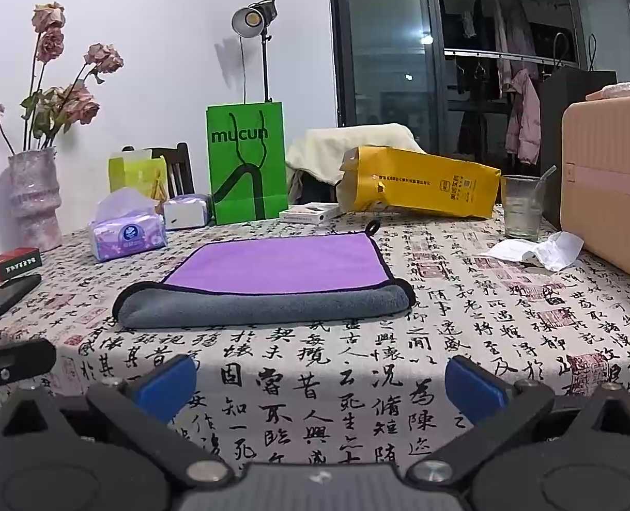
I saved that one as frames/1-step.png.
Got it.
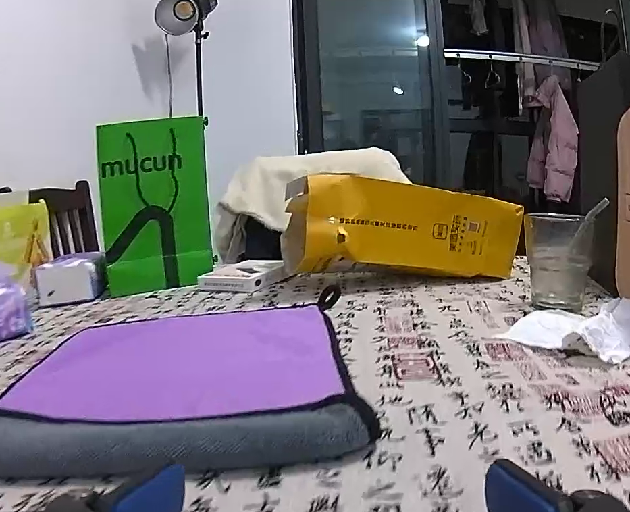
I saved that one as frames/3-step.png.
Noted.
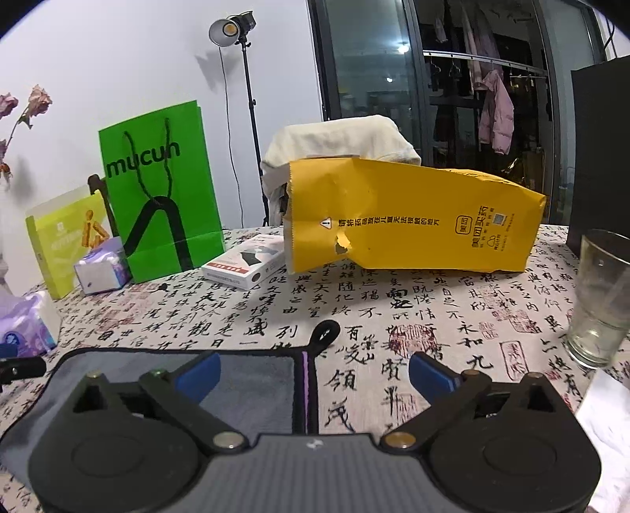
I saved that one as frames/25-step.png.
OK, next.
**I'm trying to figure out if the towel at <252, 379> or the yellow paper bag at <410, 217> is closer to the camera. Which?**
the towel

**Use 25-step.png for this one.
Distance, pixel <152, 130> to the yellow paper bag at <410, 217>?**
approx. 0.4 m

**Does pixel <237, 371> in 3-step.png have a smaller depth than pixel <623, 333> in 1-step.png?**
no

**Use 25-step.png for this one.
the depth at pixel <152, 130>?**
approx. 0.4 m

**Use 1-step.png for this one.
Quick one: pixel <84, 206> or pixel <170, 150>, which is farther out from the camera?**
pixel <170, 150>

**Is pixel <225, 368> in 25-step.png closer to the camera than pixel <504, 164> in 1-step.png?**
yes

